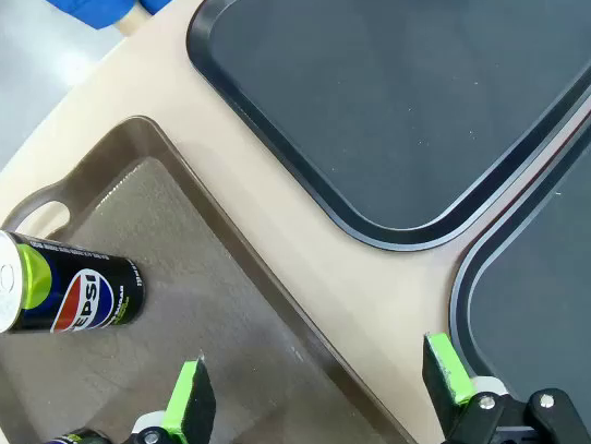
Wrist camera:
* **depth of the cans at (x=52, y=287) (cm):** 16.5
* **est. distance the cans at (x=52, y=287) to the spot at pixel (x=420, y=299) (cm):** 20.4
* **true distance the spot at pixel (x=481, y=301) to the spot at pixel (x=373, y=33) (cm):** 19.9
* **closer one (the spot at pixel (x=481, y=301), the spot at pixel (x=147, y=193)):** spot at pixel (x=481, y=301)
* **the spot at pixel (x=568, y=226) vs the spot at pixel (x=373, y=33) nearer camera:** spot at pixel (x=568, y=226)
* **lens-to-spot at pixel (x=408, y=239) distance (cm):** 23.4
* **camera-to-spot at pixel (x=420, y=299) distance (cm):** 22.9
